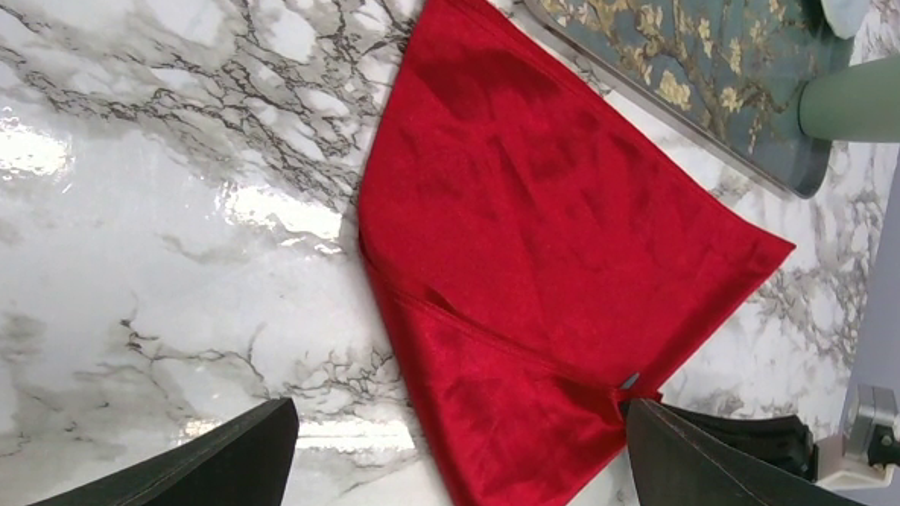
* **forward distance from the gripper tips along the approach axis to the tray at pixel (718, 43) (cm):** 40
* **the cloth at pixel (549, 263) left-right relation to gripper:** right
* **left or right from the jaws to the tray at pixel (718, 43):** right
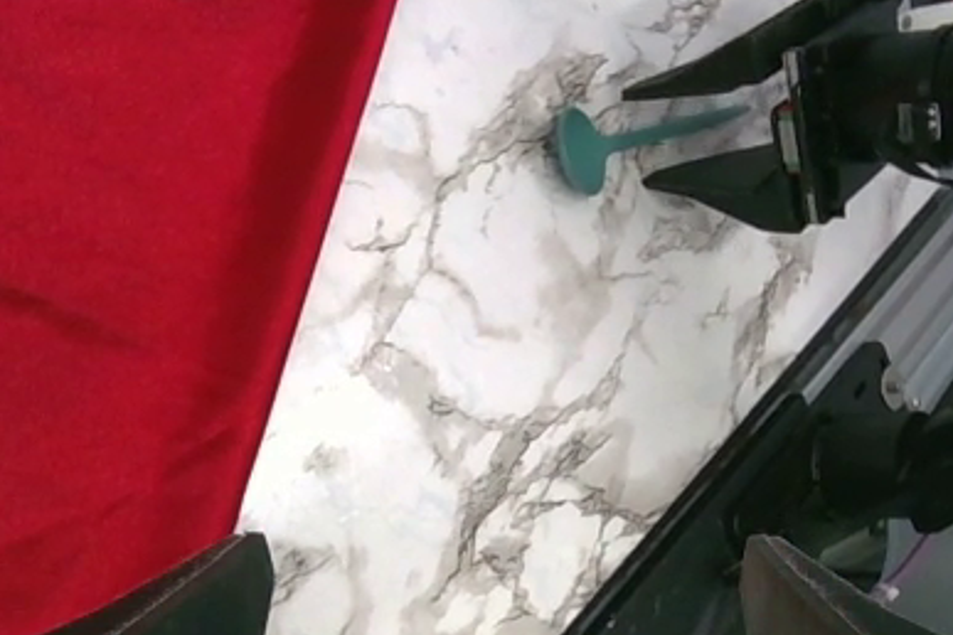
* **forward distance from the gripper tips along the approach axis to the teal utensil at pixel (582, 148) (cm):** 31
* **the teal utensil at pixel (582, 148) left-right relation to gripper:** right
